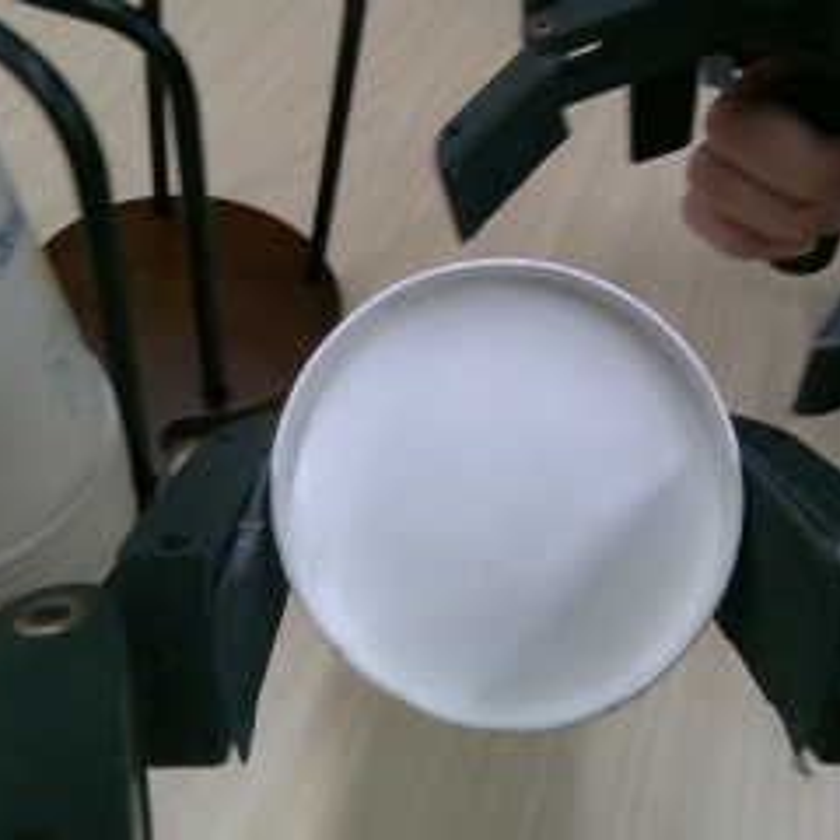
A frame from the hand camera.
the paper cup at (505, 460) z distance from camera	0.085 m.
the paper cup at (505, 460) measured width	0.051 m.
